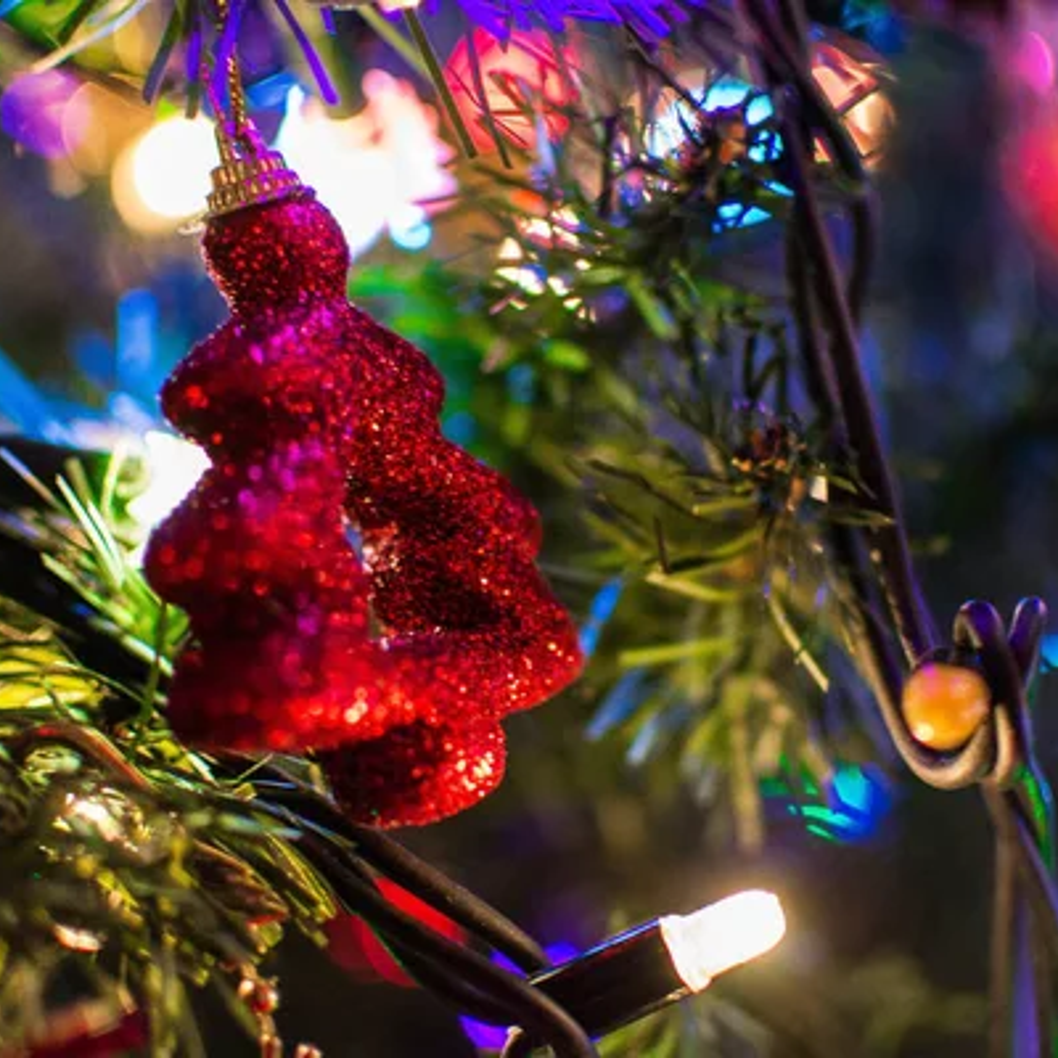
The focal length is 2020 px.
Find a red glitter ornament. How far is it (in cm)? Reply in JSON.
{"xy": [342, 540], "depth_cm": 13.9}
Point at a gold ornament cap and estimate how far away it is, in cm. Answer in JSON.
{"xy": [249, 173], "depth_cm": 14.7}
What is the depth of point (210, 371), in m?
0.141
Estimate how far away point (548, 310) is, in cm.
20.9
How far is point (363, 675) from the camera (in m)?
0.136
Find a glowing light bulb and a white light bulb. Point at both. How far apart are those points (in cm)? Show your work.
Glowing light bulb: pixel (662, 961), depth ≈ 15.1 cm
White light bulb: pixel (723, 935), depth ≈ 15.4 cm
Difference across the image ≈ 0.5 cm
Depth difference = 15.4 - 15.1 = 0.3 cm
Straight-line distance = √(difference across the image² + depth difference²) = √(0.5² + 0.3²) = 0.6 cm
